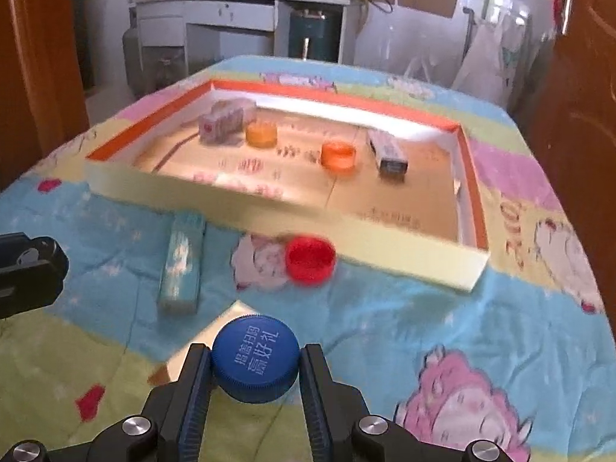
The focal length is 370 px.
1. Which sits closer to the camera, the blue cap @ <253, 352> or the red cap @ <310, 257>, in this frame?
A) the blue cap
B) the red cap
A
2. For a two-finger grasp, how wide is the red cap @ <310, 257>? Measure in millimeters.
29 millimeters
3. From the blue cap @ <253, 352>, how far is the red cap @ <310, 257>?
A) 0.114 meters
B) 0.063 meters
A
